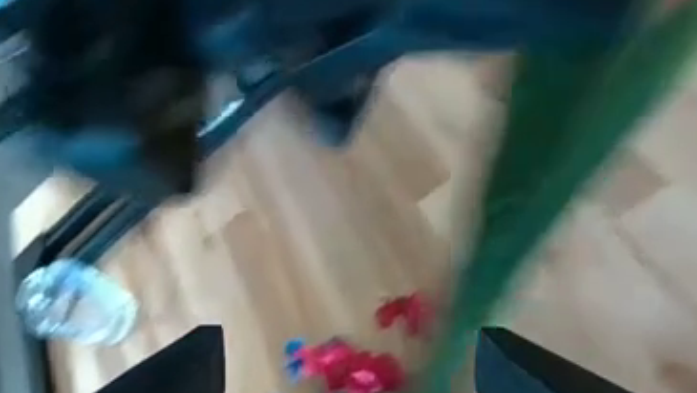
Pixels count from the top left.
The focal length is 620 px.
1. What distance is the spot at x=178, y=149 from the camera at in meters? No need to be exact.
0.17
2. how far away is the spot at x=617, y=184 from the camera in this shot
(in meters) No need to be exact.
0.40
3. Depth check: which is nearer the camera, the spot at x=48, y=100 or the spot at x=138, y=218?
spot at x=48, y=100
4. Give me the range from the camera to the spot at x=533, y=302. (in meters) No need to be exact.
0.40
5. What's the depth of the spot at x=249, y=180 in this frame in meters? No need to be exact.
0.58
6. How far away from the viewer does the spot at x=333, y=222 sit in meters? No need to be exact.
0.51
